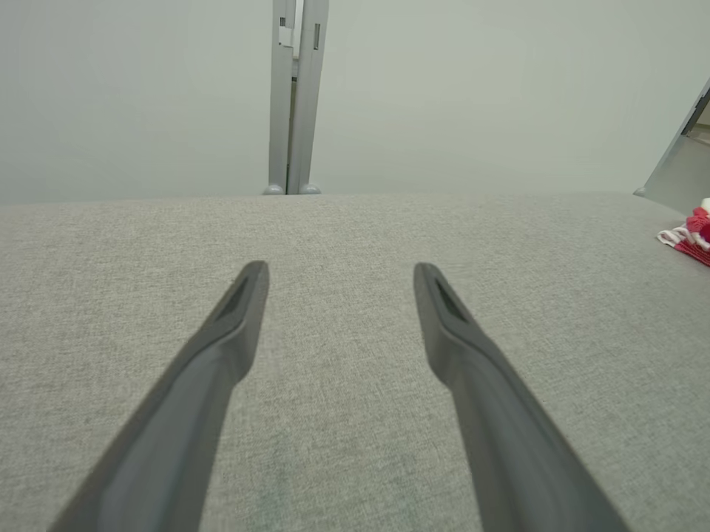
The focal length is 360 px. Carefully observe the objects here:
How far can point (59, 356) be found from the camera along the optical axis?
0.161m

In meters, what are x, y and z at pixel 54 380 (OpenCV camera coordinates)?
(-0.136, 0.052, 0.152)

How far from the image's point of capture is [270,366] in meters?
0.179

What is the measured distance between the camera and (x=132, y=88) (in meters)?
0.481

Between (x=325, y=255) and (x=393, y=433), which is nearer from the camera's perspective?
(x=393, y=433)

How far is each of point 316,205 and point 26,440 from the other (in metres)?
0.262

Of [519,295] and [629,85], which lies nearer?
[519,295]

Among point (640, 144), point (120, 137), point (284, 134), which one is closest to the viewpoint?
point (120, 137)

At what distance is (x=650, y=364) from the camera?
0.231 m

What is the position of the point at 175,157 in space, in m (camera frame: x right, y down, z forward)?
(-0.291, -0.177, 0.559)

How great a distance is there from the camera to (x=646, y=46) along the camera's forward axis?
0.741m

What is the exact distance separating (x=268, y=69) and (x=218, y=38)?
0.081 m

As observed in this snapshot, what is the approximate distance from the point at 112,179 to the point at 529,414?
2.156ft

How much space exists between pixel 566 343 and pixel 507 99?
628 millimetres

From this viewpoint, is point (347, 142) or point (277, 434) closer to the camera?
point (277, 434)

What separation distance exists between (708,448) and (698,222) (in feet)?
0.952

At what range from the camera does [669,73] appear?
31.87 inches

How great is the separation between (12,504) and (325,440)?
4.53 inches

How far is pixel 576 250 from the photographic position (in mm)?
338

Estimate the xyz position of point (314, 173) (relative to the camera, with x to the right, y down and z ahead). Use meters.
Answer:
(-0.075, -0.174, 0.665)

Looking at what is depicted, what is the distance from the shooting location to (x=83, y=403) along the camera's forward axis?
14.7 cm

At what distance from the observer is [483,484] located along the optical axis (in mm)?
64

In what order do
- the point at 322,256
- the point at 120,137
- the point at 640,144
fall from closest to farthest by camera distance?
the point at 322,256, the point at 120,137, the point at 640,144
